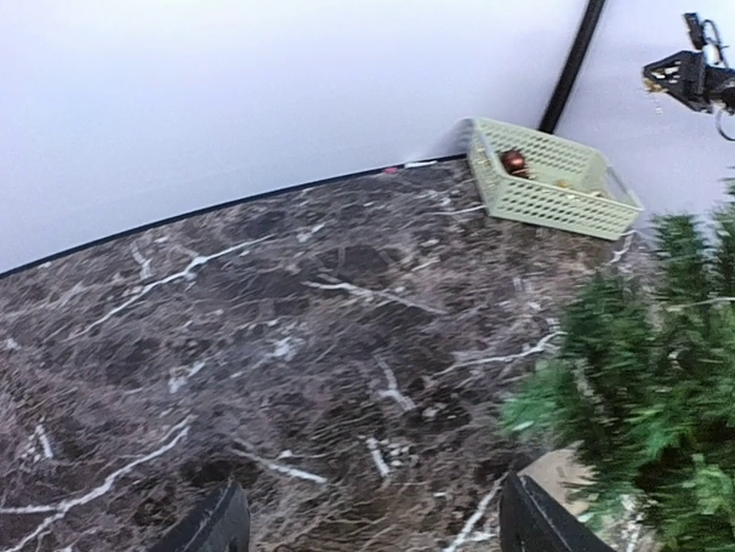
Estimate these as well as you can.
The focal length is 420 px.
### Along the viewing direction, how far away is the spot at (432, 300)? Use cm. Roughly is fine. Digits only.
50

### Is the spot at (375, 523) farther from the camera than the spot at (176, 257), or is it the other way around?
spot at (176, 257)

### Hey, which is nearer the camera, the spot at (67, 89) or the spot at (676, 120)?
spot at (67, 89)

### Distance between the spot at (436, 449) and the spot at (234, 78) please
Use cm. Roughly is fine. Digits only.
48

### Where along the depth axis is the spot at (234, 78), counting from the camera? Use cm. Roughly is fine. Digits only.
46

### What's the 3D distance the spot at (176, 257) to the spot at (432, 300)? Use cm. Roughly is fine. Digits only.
32

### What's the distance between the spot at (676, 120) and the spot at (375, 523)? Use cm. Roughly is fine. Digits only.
86

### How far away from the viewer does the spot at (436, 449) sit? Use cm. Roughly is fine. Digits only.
37

